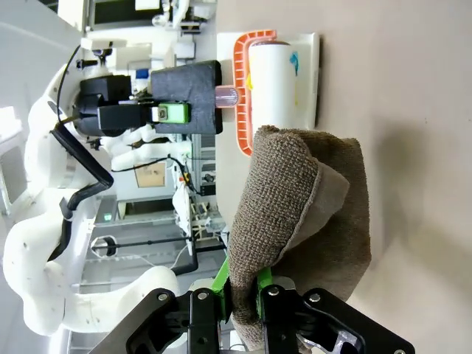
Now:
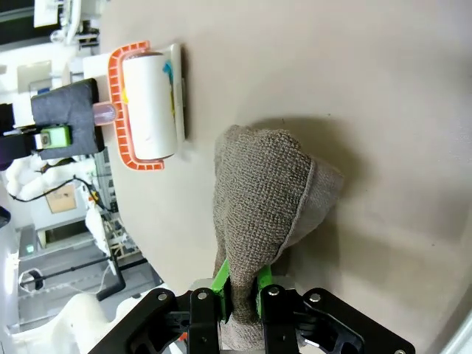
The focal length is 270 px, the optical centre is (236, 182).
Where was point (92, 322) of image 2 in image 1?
hidden
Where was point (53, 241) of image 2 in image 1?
[132, 214]
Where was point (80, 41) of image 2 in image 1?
[181, 28]
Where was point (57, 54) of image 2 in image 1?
[157, 38]
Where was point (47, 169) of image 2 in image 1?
[142, 145]
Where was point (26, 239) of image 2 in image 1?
[105, 207]
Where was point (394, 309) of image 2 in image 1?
out of view
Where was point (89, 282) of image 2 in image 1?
[162, 258]
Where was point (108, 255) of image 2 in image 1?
[188, 235]
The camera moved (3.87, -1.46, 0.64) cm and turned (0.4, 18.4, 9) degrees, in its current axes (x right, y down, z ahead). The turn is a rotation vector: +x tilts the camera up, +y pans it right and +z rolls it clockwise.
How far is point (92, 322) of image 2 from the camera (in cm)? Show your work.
Same point in image 1: hidden, so can't triangulate
Depth ≈ 57.2 cm
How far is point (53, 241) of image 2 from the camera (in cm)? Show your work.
Same point in image 1: (132, 214)
Lens distortion: too large to triangulate
Depth ≈ 432.6 cm
